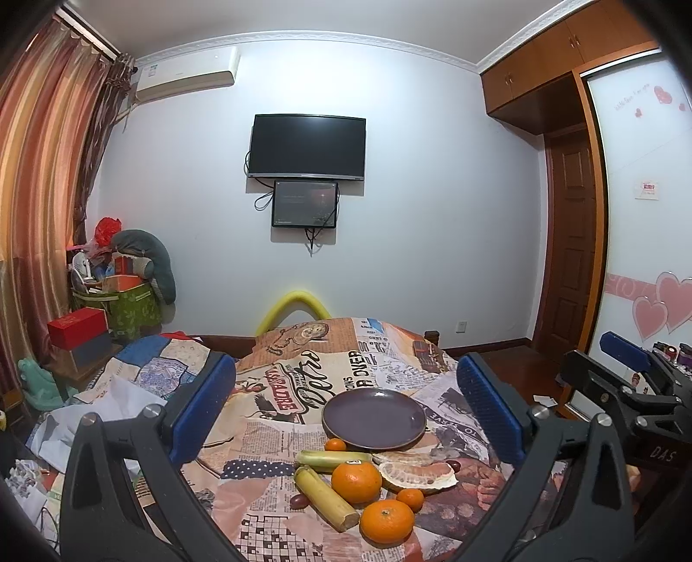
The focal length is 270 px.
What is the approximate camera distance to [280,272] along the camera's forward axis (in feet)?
5.44

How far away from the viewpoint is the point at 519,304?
2030mm

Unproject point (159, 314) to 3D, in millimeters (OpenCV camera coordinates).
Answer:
(-1288, 243, 1489)

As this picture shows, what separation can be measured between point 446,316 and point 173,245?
203.2 centimetres

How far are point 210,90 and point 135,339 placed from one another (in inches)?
67.75

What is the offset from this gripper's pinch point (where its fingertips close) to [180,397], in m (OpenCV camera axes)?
(-0.057, 0.006, -0.059)

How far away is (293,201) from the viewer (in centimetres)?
152.4

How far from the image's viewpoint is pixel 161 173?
1.41m

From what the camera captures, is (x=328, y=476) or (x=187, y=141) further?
(x=187, y=141)

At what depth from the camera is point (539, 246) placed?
1956 mm

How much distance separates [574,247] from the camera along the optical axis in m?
1.56

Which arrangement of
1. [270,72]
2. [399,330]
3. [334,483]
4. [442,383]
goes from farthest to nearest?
1. [270,72]
2. [399,330]
3. [442,383]
4. [334,483]

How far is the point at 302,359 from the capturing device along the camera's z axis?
696 mm

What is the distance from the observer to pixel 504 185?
5.907 ft

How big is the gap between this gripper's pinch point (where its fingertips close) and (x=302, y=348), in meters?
0.67

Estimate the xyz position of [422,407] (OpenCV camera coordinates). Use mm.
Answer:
(156, 265, 491)

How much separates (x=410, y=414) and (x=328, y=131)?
5.201ft

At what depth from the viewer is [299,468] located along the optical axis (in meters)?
0.29

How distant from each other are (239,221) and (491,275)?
189.8cm

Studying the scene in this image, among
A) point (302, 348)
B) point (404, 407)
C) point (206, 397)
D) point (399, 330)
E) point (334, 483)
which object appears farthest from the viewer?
point (399, 330)

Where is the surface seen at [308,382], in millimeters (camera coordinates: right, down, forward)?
(-95, 252, 612)

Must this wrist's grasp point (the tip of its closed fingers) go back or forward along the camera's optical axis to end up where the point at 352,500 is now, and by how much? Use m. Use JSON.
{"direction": "forward", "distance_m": 0.120}

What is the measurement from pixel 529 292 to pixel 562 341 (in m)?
0.57

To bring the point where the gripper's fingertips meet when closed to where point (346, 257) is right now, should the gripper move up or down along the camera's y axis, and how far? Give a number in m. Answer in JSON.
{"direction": "up", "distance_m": 0.174}

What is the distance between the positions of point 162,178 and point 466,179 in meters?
2.18

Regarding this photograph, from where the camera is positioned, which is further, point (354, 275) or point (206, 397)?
point (354, 275)

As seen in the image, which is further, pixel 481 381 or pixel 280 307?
pixel 280 307
